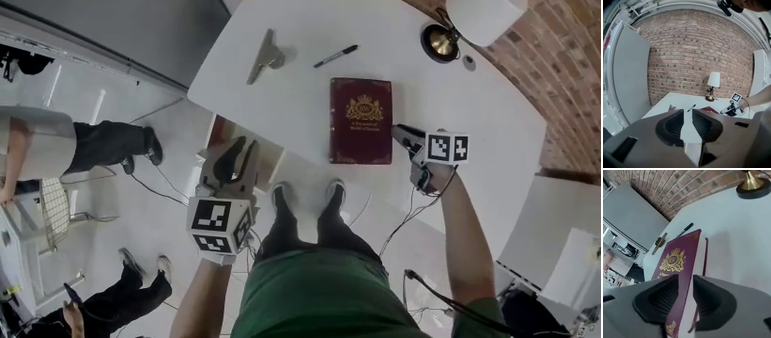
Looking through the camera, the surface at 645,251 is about 0.873 m away.
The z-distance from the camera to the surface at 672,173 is 0.298 m.
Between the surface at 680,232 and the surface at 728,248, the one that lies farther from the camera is the surface at 680,232.
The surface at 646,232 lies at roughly 0.817 m from the camera.
